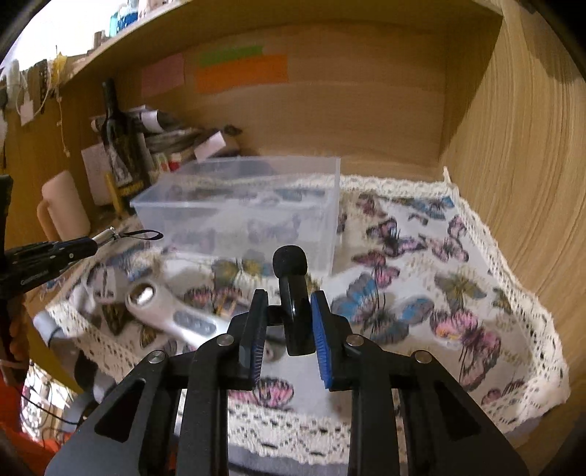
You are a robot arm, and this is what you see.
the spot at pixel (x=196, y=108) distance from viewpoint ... 17 inches
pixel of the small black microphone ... (x=295, y=304)
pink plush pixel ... Not in view
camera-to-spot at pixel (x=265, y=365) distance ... 6 inches
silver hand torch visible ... Yes
